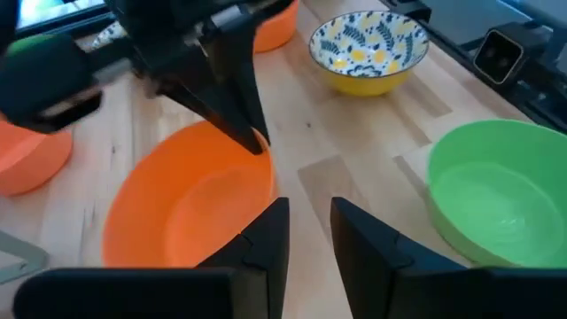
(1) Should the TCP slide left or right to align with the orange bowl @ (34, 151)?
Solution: Relative to my fingers, the orange bowl @ (34, 151) is on my left.
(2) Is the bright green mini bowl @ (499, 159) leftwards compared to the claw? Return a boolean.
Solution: false
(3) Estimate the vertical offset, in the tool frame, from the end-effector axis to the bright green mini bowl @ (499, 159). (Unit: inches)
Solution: For the arm to point straight at the bright green mini bowl @ (499, 159), its up/down shift in the gripper's frame is 1.0 inches down.
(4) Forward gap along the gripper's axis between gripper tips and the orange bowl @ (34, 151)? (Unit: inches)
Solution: Along where the gripper points, the separation between its tips and the orange bowl @ (34, 151) is 7.1 inches.
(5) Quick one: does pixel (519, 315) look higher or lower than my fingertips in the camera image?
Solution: Pixel (519, 315) is lower in the camera image.
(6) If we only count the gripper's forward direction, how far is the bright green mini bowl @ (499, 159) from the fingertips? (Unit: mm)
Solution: Projected onto the approach axis, the distance from the fingertips to the bright green mini bowl @ (499, 159) comes to 134 millimetres.
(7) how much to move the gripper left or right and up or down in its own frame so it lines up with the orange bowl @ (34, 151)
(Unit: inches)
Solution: The alignment correction needed for the orange bowl @ (34, 151) in gripper coordinates is 10.6 inches left and 1.4 inches down.
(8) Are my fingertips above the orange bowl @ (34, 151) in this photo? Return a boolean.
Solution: False.
